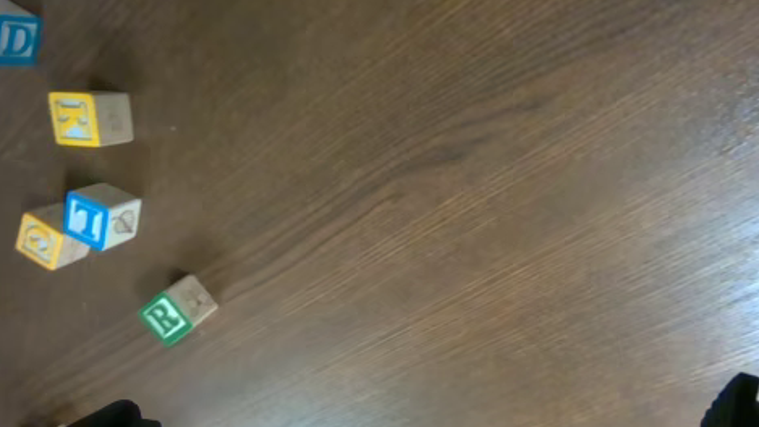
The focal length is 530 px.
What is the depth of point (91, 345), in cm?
40.1
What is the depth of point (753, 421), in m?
0.081
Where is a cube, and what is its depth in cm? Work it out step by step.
Pixel: (180, 308)
Edge pixels: (152, 331), (202, 289)
Size in pixels = √((202 - 152)² + (331 - 289)²) = 65 px
Real size ≈ 4.1 cm
Depth = focal length × real size / size in pixels = 530 × 4.1 / 65 = 33.4 cm
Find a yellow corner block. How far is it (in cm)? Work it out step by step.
Pixel: (73, 105)
Edge pixels: (70, 93), (78, 146)
Size in pixels = √((78 - 70)² + (146 - 93)²) = 54 px
Real size ≈ 3.0 cm
Depth = focal length × real size / size in pixels = 530 × 3.0 / 54 = 29.4 cm
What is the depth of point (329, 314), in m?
0.347
